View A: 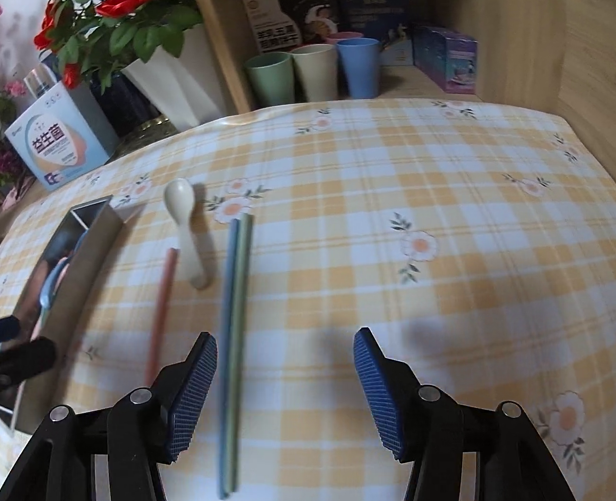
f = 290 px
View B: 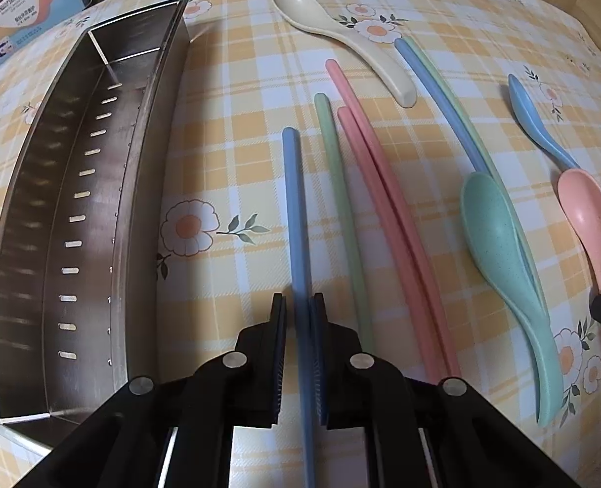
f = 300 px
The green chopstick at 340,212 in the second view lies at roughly 5.8 inches from the camera.
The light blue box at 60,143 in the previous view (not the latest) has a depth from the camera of 18.1 inches.
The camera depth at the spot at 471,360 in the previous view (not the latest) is 6.2 inches.
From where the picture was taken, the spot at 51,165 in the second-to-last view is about 19.7 inches away.
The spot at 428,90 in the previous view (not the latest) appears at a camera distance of 18.1 inches.
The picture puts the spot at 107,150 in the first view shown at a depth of 20.4 inches.
